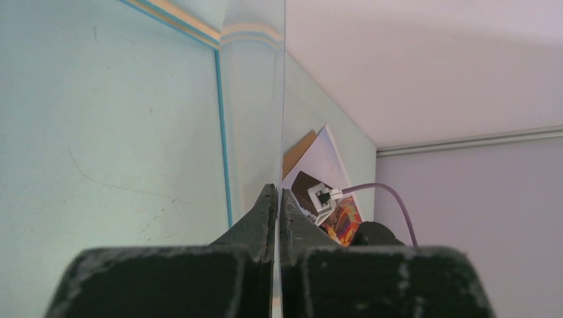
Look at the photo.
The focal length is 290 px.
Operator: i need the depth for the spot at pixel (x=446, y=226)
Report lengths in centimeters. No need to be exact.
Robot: 87 centimeters.
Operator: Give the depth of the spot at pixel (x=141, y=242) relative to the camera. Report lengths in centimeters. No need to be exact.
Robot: 36 centimeters.
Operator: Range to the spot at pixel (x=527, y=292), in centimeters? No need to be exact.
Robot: 71 centimeters.
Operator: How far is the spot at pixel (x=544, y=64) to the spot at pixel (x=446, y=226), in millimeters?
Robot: 496 millimeters.
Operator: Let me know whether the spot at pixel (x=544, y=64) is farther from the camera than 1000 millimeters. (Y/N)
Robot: N.
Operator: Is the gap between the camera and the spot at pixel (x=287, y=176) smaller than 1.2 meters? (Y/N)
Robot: Y.
